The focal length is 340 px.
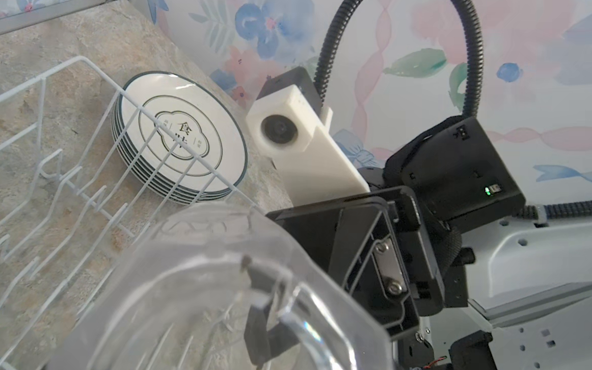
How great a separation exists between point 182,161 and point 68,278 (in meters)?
0.189

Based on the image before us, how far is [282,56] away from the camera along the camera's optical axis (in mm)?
644

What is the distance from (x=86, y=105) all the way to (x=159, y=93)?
0.338 feet

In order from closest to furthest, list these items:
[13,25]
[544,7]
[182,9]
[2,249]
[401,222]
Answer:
[401,222] → [2,249] → [13,25] → [544,7] → [182,9]

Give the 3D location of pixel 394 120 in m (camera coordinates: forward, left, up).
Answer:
(0.673, -0.171, 0.113)

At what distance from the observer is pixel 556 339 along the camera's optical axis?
0.437 m

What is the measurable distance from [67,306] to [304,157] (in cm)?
25.7

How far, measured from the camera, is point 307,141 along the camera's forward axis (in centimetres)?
19.8

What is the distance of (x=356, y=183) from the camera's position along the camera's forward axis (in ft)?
0.740

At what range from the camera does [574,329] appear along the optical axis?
0.429 meters

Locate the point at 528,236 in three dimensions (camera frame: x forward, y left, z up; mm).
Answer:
(314, -170, -34)

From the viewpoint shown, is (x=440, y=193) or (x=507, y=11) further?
(x=507, y=11)

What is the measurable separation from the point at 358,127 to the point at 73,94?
0.506 metres

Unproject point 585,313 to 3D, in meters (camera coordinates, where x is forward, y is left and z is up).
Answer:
(0.425, -0.274, -0.113)

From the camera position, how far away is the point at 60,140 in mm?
353

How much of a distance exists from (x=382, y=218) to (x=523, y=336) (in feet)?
1.146

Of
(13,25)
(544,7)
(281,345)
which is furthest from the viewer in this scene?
(544,7)

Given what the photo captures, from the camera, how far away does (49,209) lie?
31.1 cm

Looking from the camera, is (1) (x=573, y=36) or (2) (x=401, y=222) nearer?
(2) (x=401, y=222)

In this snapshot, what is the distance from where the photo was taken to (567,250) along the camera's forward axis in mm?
312

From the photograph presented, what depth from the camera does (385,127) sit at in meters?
0.685

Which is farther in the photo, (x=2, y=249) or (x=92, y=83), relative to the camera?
(x=92, y=83)

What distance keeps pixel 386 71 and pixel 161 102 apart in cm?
39.1
